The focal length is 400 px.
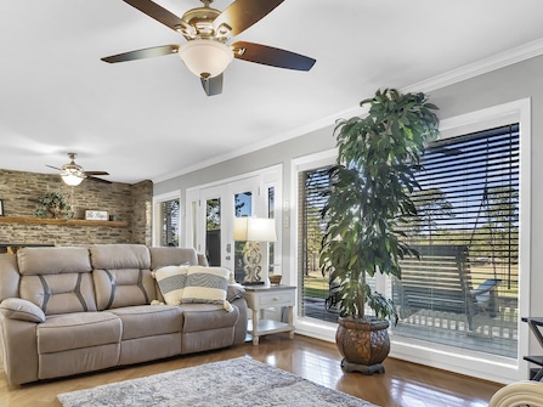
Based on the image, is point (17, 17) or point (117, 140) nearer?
point (17, 17)

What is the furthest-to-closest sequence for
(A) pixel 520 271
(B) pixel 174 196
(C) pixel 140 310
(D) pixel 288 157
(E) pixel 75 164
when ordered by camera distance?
(B) pixel 174 196, (E) pixel 75 164, (D) pixel 288 157, (C) pixel 140 310, (A) pixel 520 271

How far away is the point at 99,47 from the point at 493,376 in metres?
3.76

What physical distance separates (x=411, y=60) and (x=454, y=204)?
1231 millimetres

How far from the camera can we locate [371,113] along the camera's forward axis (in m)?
3.53

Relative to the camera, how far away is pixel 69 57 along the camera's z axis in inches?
115

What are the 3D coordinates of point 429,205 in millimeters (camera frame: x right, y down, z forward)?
(1379, 26, 3635)

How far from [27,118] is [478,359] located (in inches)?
194

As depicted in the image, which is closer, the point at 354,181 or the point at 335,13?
the point at 335,13

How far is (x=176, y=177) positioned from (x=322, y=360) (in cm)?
478

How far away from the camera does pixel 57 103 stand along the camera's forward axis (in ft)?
12.6

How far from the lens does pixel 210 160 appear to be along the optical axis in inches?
254

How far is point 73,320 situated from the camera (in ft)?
10.3

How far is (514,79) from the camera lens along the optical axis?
310 cm

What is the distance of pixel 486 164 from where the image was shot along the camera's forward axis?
331 centimetres

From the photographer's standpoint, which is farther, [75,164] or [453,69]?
[75,164]

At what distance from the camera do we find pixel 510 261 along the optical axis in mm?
3132

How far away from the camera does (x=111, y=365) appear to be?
3.17 m

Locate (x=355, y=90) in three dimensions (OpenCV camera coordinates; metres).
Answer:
(0.74, -1.01, 3.69)

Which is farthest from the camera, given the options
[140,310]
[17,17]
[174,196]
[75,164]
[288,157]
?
[174,196]

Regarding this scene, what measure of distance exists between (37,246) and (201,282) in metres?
5.04

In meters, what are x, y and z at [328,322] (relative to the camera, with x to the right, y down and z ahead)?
(0.62, 1.32, 4.45)

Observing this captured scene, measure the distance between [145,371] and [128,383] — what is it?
1.24ft
